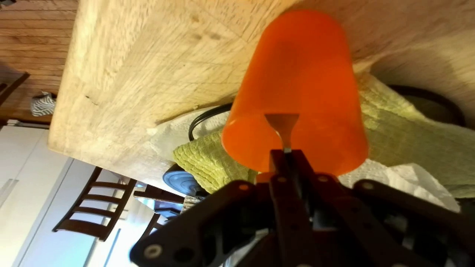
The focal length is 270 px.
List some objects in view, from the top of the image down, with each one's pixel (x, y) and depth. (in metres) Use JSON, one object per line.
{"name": "orange plastic cup", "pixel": [301, 63], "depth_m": 0.144}
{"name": "black cable", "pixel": [403, 90], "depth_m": 0.206}
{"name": "wooden chair", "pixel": [5, 91], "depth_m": 1.930}
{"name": "black cable", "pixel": [214, 111], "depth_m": 0.257}
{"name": "yellow-green cloth", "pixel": [397, 133], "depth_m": 0.214}
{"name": "white paper towel", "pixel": [166, 137], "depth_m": 0.325}
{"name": "white cabinet", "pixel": [26, 160], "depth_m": 2.365}
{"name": "white paper towel", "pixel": [412, 179], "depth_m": 0.208}
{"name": "wooden chair", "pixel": [166, 201], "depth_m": 1.261}
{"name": "wooden chair", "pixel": [101, 231], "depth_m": 1.571}

